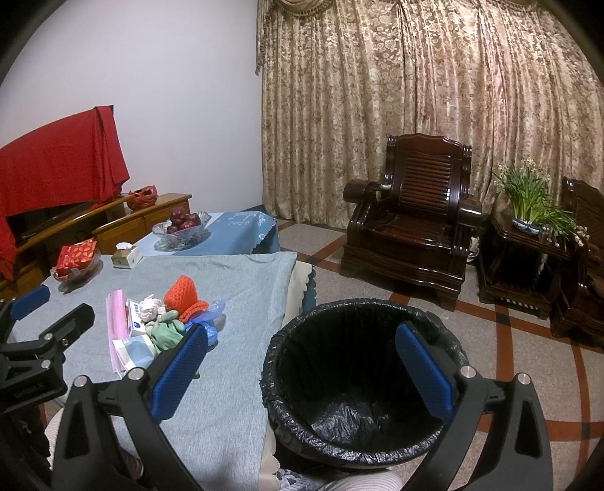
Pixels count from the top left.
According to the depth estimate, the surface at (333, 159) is 2.18 m from the camera.
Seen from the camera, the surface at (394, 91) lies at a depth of 1.50 m.
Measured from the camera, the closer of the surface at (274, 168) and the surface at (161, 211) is the surface at (161, 211).
